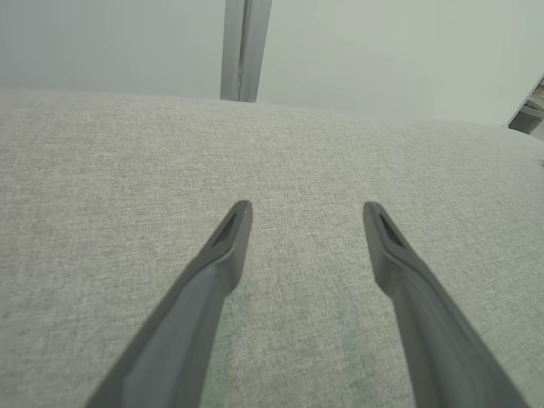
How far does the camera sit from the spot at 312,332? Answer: Roughly 113 millimeters
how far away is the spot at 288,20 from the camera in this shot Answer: Roughly 501 millimeters
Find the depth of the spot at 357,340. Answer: Roughly 114 millimeters
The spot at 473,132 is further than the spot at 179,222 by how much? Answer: Roughly 221 millimeters
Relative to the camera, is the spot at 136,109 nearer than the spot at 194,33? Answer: Yes
